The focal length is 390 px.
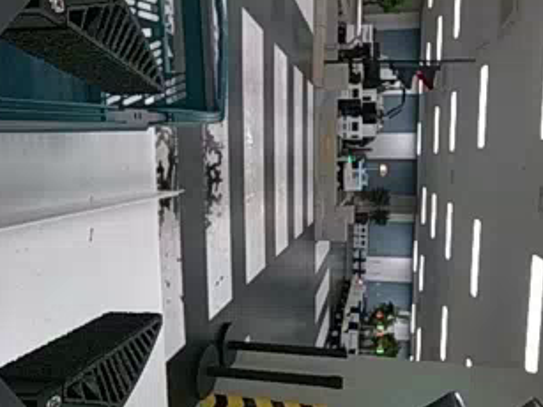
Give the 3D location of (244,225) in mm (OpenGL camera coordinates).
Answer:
(-210, -182, -3199)

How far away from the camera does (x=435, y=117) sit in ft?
32.58

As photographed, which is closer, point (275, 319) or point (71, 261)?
point (71, 261)

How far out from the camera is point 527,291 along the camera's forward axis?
384.5 cm

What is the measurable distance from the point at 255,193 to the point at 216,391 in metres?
1.62

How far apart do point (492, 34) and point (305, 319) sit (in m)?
5.12

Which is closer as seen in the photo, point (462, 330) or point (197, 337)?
point (197, 337)

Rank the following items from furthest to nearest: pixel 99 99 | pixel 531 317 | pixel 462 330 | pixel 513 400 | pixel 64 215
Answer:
pixel 462 330 > pixel 531 317 > pixel 513 400 > pixel 99 99 > pixel 64 215

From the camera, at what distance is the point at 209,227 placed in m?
2.55

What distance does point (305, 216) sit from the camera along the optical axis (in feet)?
18.95

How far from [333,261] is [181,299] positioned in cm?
766.7

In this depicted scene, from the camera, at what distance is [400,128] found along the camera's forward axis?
43.847 ft

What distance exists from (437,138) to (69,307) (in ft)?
34.63

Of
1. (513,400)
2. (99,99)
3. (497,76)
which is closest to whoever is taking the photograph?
(99,99)

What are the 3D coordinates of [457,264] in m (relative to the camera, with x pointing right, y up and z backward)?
(3.643, -1.200, -7.209)

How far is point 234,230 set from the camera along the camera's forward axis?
297.0 centimetres

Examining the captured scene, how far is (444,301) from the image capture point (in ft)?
26.71

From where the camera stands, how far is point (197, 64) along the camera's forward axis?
0.41 m

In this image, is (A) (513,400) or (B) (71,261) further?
(A) (513,400)

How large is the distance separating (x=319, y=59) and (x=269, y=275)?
3861 millimetres

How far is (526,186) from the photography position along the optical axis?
12.974 ft

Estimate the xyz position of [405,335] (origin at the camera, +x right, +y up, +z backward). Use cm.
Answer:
(472.9, -464.0, -1307.3)

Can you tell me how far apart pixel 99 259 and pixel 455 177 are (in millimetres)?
8269
